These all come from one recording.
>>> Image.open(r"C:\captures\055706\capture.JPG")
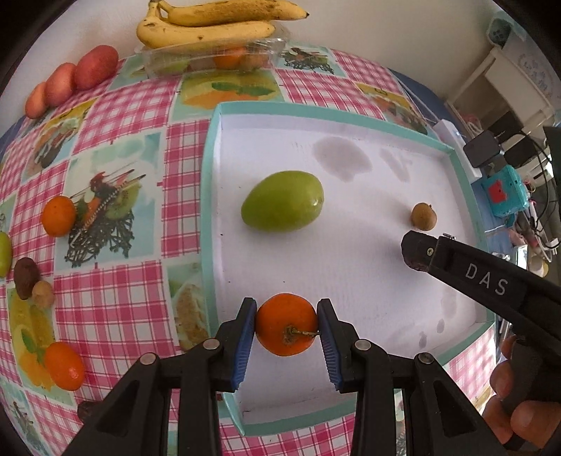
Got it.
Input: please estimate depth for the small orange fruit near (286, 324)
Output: 10.2 cm.
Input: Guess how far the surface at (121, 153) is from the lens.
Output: 14.0 cm.
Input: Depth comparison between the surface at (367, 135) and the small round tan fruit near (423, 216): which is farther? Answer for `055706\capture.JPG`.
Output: The surface at (367, 135).
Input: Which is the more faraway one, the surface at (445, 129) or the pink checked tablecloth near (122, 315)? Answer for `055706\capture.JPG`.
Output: The surface at (445, 129).
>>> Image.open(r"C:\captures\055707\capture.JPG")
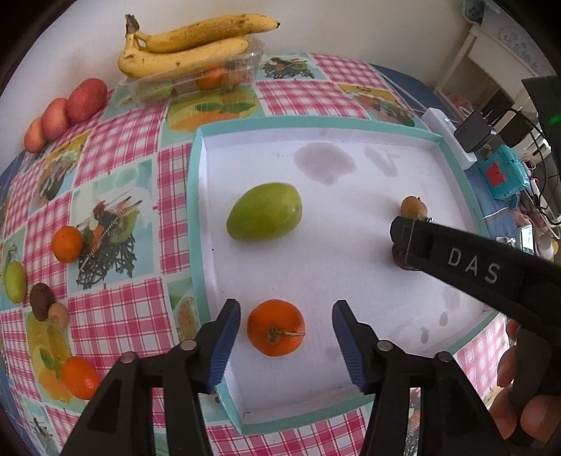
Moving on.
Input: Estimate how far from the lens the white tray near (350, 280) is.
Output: 15.7 cm.
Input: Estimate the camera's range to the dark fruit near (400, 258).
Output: 14.9 cm.
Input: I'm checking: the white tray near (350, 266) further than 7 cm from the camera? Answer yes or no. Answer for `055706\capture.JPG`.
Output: Yes.
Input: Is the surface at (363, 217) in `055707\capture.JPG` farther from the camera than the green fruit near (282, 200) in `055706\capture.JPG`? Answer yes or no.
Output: Yes.
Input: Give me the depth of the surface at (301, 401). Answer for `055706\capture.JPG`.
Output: 12.4 cm.
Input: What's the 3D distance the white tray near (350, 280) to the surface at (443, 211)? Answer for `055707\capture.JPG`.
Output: 15.0 cm.
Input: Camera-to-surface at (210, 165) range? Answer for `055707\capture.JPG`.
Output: 17.1 cm.
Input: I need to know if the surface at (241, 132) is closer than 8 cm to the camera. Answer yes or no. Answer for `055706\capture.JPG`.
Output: No.
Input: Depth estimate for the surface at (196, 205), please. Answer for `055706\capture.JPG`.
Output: 14.7 cm.
